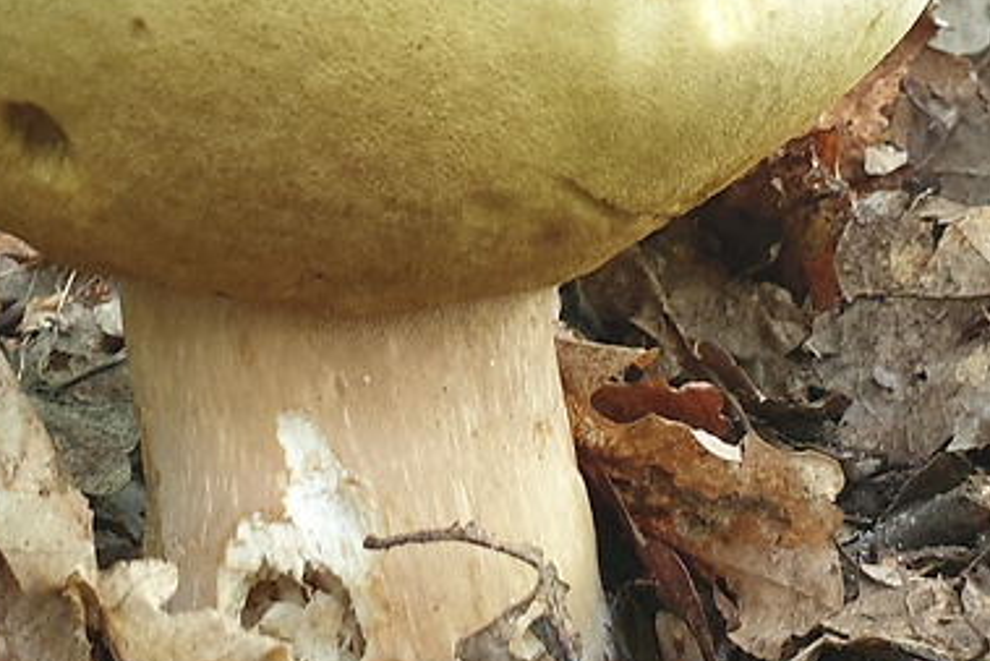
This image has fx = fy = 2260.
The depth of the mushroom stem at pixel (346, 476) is 25.7 centimeters.
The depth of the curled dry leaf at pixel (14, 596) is 25.8 centimeters.
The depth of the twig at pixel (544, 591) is 25.3 centimeters.
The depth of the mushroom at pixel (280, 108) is 21.5 centimeters.
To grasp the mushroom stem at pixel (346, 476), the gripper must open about 5.0 centimeters.
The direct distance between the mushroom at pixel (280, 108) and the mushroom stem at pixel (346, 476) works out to 5.8 centimeters.
